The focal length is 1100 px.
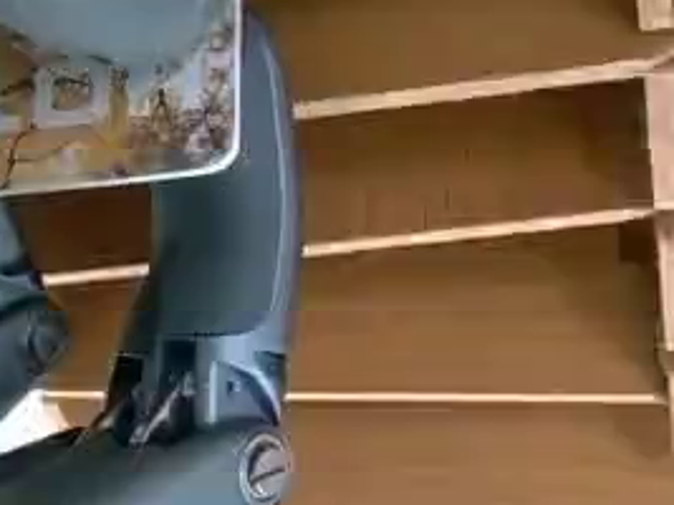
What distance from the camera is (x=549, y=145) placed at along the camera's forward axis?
16.4 centimetres

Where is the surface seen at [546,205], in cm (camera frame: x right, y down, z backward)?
(2.9, -0.7, -16.1)

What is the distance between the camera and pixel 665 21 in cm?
13.5

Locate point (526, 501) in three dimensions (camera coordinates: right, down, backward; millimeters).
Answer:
(32, 44, -198)

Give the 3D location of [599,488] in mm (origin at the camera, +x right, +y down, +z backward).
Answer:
(44, 40, -195)

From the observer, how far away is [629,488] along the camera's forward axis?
193mm

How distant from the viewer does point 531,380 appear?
0.18 meters

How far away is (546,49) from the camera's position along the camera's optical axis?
0.463 feet

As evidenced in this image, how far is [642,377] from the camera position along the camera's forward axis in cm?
17.8

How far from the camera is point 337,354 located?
198 millimetres

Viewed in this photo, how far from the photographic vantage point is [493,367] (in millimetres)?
186

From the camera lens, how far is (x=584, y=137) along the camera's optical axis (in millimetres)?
163
